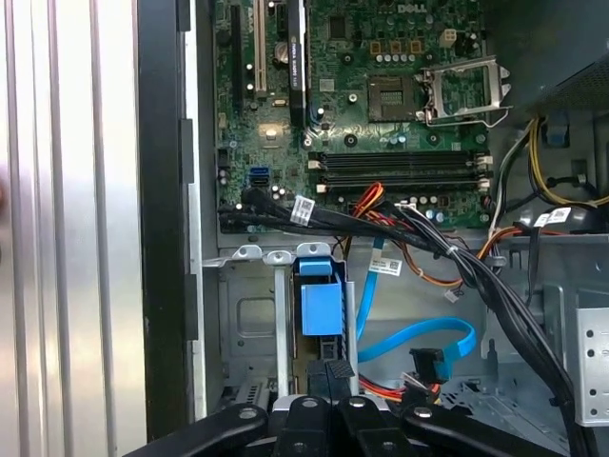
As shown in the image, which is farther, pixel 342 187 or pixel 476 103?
pixel 476 103

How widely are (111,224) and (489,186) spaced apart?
354mm

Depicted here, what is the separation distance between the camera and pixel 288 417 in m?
0.11

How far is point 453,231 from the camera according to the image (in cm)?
34.5

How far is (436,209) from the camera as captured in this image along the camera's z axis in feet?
1.11

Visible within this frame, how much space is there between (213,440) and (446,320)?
17.6cm

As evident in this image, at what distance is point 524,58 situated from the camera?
0.30 meters

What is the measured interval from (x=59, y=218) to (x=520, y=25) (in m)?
0.44

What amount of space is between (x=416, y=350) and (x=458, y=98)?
0.26 metres

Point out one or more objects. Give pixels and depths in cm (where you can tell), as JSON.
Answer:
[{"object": "cage", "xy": [249, 315], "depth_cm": 34.8}, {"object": "light blue looped cable", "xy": [419, 328]}]

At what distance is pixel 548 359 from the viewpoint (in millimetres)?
229

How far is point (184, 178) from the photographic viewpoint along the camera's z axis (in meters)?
0.18

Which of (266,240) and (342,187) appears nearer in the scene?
(342,187)

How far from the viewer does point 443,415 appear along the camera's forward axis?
10.8cm

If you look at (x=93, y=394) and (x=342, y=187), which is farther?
(x=93, y=394)

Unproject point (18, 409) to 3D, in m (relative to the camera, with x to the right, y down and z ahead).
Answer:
(-0.264, 0.165, 0.347)

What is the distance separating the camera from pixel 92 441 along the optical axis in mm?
349

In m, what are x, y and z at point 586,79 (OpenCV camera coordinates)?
(0.193, -0.104, 0.253)
